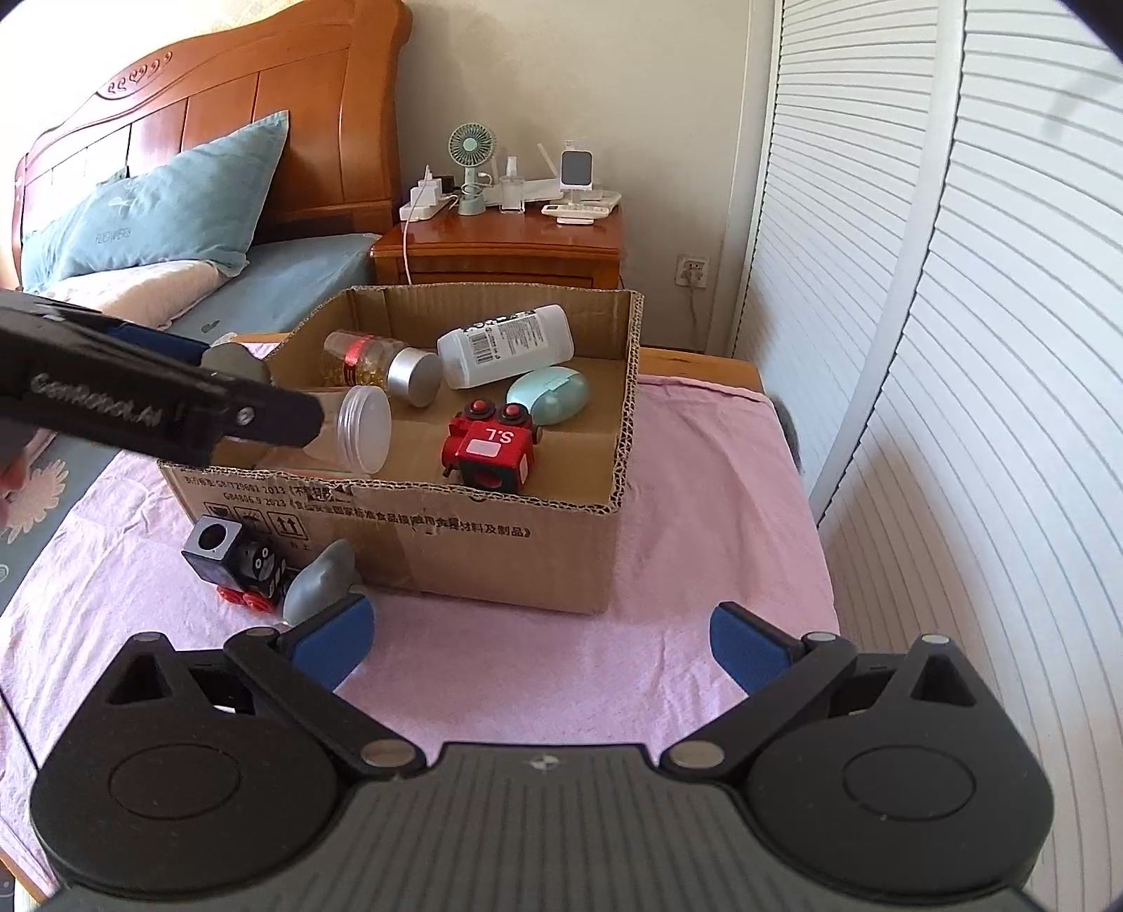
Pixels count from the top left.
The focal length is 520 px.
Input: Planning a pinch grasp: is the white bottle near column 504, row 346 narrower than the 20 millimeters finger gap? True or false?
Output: false
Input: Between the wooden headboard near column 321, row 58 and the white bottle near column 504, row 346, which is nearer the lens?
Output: the white bottle
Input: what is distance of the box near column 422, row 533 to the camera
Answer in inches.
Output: approximately 8.9 inches
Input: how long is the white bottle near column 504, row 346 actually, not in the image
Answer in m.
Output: approximately 0.092 meters
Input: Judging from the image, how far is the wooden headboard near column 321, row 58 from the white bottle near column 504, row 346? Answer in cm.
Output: approximately 108.7 centimeters
